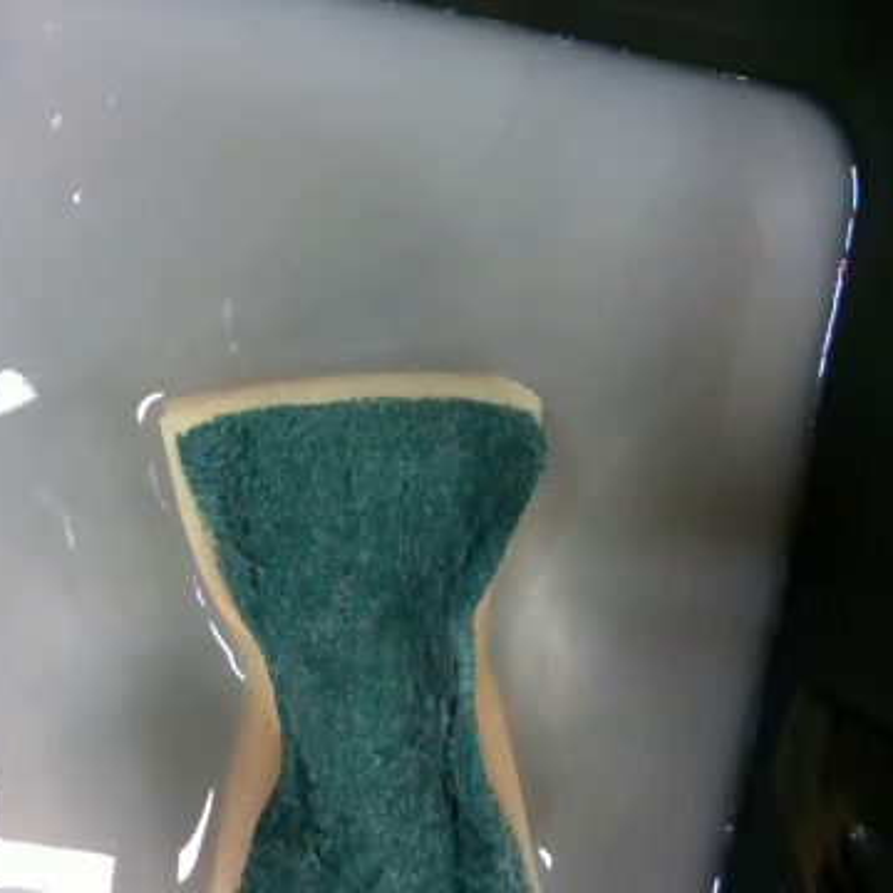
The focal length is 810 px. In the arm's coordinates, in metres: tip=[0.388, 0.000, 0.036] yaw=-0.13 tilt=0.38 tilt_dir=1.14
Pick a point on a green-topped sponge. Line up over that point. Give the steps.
Green-topped sponge: pixel (368, 621)
Where the gripper would land: (358, 675)
Error right in the picture ≈ 0.001 m
Error up in the picture ≈ 0.007 m
Picture right, in the arm's axes = (cos(yaw), sin(yaw)) = (cos(-0.13), sin(-0.13)) = (0.992, -0.130)
Picture up, in the arm's axes = (-sin(yaw), cos(yaw)) = (0.130, 0.992)
Move = error right × picture right + error up × picture up = 0.001 × (0.992, -0.130) + 0.007 × (0.130, 0.992) = (0.002, 0.007) m
Goal = tip + move = (0.388, 0.000) + (0.002, 0.007) = (0.390, 0.007) m
Length of the move = √(0.002² + 0.007²) = 0.007 m
Lined up already (within 0.02 m)? 0.007 < 0.02, so yes
